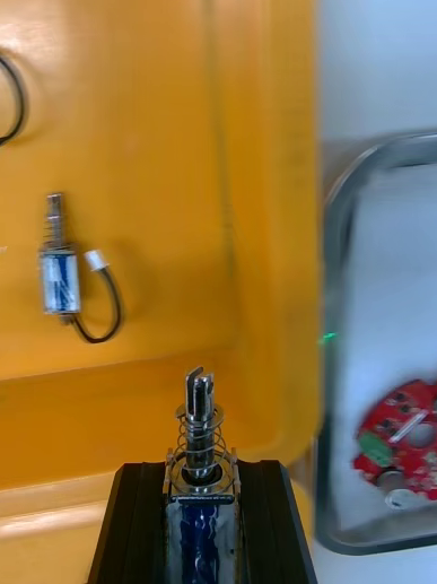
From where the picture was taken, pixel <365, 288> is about twenty-three centimetres away.
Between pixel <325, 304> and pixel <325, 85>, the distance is ten centimetres.
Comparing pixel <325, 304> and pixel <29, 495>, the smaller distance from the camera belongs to pixel <29, 495>.
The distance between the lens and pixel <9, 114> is seventeen centimetres.
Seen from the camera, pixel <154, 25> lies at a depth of sixteen centimetres.
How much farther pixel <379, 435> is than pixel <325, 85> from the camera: nine centimetres.
